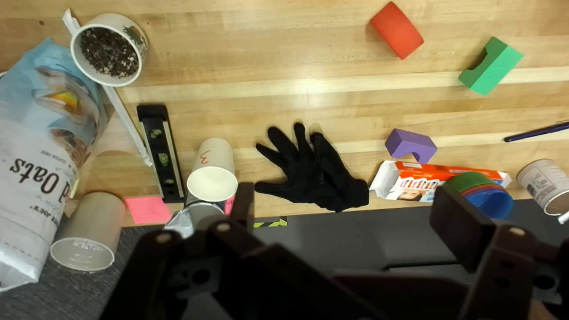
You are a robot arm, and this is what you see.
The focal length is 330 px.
Operator: How far is the white paper cup at (x=216, y=156) from me, looking through this camera, in inches?
Robot: It's 20.3 in away.
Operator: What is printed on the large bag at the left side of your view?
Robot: The word "Oats" is printed on it in dark letters.
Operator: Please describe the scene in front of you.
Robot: You are looking down at a wooden tabletop scattered with colored blocks, a black glove, several cups and a small level. A large bag of oats lies on the left, and an orange and white snack wrapper lies toward the right. The dark fingers of your gripper reach in from the bottom.
Operator: How far back from the lens is the black glove at (x=306, y=173), in inches?
Robot: It's roughly 23.4 in from the lens.
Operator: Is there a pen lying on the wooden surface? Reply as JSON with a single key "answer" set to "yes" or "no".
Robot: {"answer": "yes"}
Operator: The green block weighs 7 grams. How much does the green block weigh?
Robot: 7 grams
Operator: What's the minimum gripper opening that fits around the white paper cup at (x=216, y=156), in inches?
Robot: I'd say 2.7 in.
